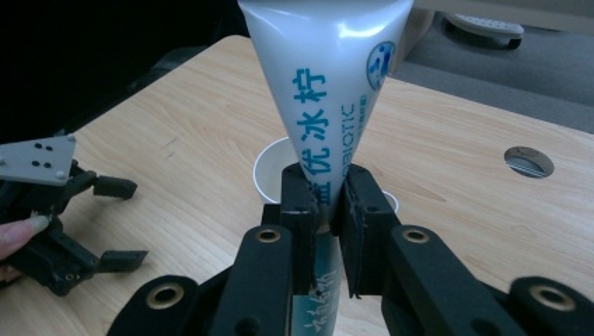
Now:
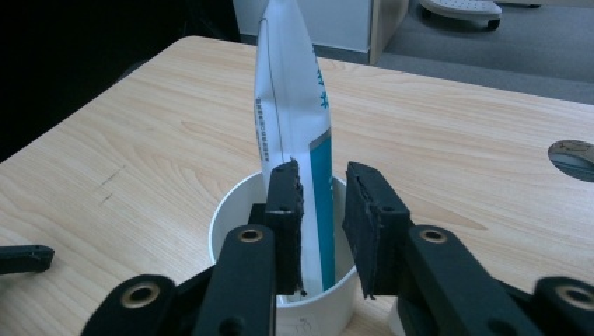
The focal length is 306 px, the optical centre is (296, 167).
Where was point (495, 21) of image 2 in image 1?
[516, 41]
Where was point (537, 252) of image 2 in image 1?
[477, 219]
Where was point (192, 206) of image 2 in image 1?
[233, 166]
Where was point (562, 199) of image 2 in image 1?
[505, 187]
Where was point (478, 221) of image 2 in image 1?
[441, 196]
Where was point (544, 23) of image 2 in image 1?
[565, 46]
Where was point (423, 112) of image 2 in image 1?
[416, 115]
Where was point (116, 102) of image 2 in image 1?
[175, 85]
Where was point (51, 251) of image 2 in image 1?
[135, 185]
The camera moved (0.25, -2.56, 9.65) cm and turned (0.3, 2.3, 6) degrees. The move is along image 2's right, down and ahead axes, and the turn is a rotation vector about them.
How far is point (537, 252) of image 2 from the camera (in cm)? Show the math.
Match in image 1: (477, 219)
Lens distortion: small
Without the rotation = (477, 219) rotated by (-0.3, -2.3, -6) degrees = (465, 201)
Disparity in x = 465 - 537 = -72 px
Pixels from centre = 465 - 296 = 169 px
Depth = (focal length * move right - pixels from centre * move ahead) / disparity = (306 * 0.25 - 169 * 9.65) / (-72) = (76.5 - 1630.85) / (-72) = -1554.35 / (-72) = 21.6 cm
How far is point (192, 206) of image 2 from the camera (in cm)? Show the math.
Match in image 1: (233, 166)
Lens distortion: small
Without the rotation = (233, 166) rotated by (-0.3, -2.3, -6) degrees = (220, 175)
Disparity in y = 175 - 206 = -31 px
Pixels from centre = 175 - 167 = 8 px
Depth = (focal length * move down - pixels from centre * move ahead) / disparity = (306 * (-2.56) - 8 * 9.65) / (-31) = (-783.36 - 77.2) / (-31) = -860.56 / (-31) = 27.8 cm
